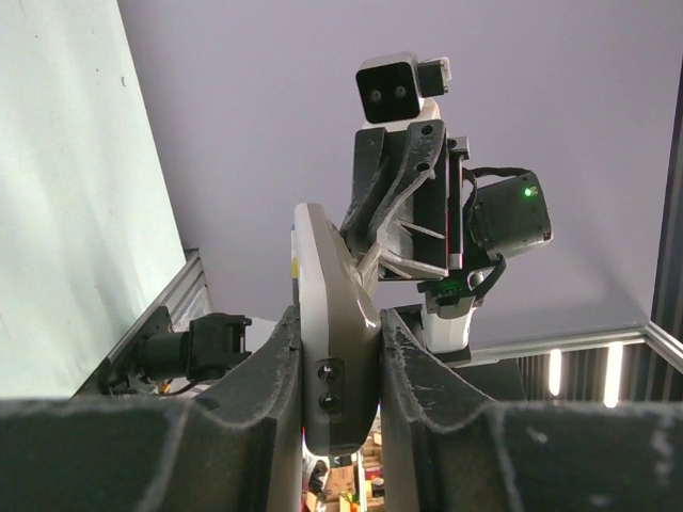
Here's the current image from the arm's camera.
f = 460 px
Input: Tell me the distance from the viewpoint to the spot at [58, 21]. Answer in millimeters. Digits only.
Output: 543
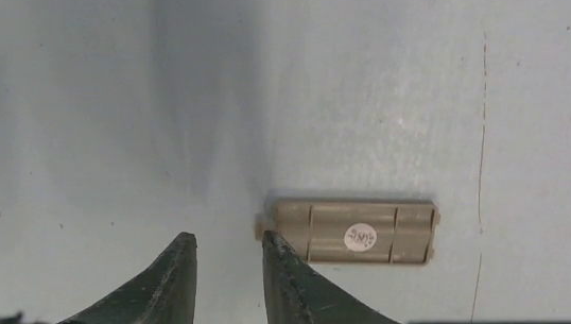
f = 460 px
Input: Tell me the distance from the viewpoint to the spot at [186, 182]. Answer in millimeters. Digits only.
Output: 156
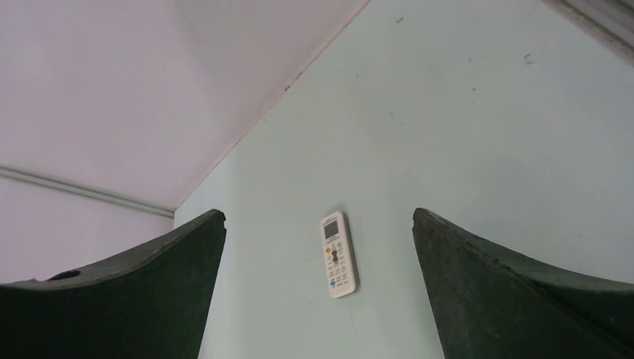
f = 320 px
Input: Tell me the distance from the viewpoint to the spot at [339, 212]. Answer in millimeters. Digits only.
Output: 540
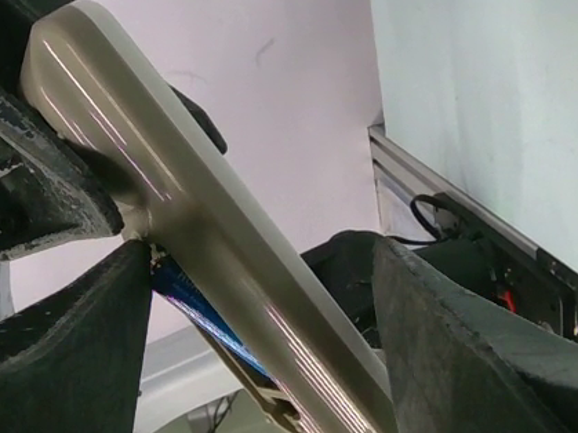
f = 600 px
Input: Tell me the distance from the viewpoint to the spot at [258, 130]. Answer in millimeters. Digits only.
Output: 731
